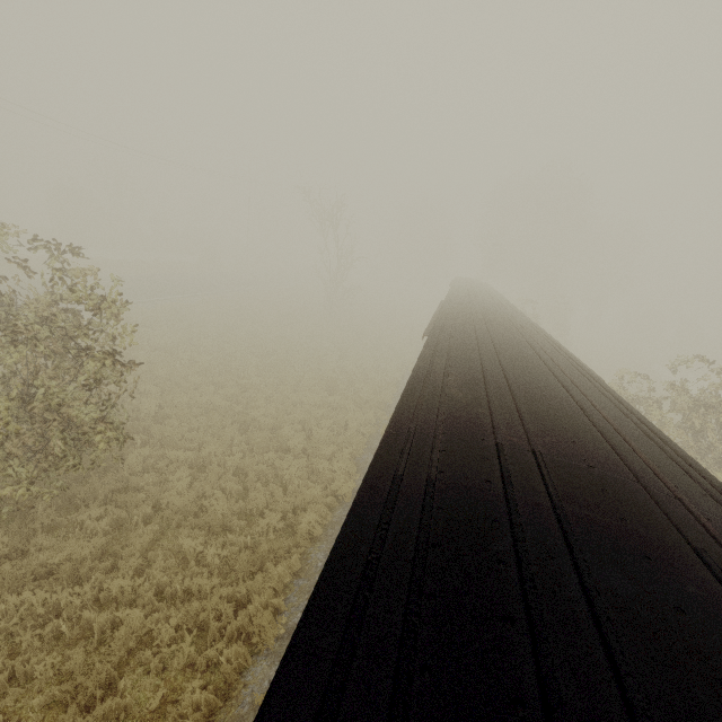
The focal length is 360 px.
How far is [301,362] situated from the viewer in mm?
19953

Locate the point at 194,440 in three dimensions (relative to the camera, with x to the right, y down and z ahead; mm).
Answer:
(-5214, 2492, 11312)

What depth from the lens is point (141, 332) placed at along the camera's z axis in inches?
763

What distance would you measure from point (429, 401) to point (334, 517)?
6371mm

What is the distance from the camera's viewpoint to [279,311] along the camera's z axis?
29047 millimetres

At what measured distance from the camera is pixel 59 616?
6242 mm

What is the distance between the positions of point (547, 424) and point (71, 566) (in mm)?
8993

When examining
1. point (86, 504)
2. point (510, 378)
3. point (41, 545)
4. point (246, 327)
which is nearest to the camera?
point (510, 378)

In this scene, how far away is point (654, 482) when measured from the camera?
122 inches

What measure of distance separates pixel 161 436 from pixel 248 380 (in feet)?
16.4

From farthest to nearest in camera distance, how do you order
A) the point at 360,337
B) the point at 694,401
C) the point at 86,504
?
the point at 360,337 > the point at 694,401 > the point at 86,504

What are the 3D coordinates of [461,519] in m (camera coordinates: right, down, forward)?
(0.63, 0.99, 2.26)

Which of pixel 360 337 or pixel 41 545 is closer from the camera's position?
pixel 41 545

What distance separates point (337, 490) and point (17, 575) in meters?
6.72

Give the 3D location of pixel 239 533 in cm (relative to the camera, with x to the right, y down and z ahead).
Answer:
(-290, 411, 863)

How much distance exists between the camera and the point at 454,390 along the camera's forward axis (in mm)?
4500

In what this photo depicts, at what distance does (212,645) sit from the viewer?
634cm

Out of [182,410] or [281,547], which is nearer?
[281,547]

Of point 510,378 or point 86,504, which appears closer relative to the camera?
point 510,378
